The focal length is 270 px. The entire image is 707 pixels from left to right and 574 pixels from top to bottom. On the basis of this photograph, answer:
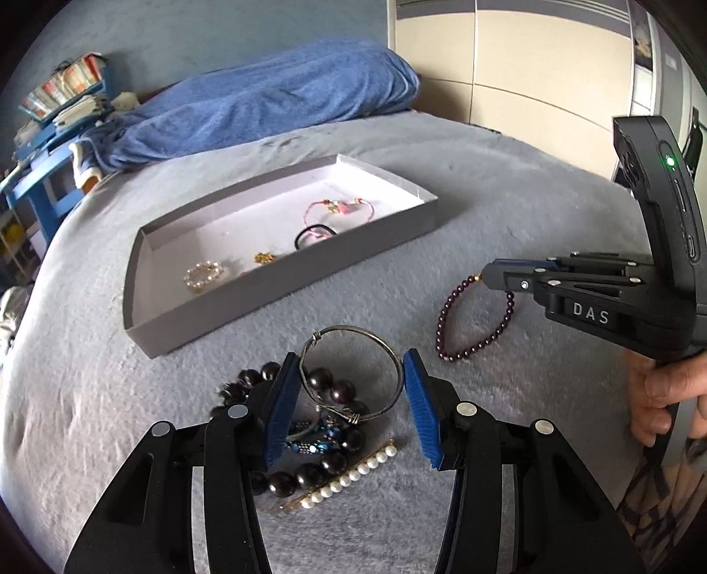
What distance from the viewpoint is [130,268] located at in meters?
0.192

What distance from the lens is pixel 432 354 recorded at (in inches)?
6.48

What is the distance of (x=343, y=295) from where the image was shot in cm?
20.6

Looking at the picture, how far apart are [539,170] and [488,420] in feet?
1.960

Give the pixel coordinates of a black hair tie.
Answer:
[314, 234]

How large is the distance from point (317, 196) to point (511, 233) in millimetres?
240

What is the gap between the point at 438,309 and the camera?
0.192m

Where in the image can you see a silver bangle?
(354,329)

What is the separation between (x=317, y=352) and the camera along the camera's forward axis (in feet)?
0.560

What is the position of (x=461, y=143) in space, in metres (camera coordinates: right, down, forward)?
(0.269, -0.370, 0.567)

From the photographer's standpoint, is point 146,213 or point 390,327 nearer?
point 390,327

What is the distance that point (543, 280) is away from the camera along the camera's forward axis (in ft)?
0.414

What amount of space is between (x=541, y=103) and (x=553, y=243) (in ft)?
3.912

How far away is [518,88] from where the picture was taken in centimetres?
86.9

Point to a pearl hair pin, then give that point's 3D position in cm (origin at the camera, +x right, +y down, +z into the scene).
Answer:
[354,475], at (0.0, 8.9, 11.1)

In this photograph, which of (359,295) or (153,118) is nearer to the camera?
(359,295)

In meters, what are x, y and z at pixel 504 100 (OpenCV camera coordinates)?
(0.778, -0.995, 0.983)

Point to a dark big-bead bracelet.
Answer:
[309,475]

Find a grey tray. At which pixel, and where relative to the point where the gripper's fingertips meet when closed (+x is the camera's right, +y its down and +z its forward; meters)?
[287, 278], offset (-0.048, -0.045, 0.065)

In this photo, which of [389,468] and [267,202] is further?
[267,202]

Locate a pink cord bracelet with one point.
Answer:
(338, 208)

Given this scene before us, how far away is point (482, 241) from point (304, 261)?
0.594 feet

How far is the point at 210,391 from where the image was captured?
149 millimetres
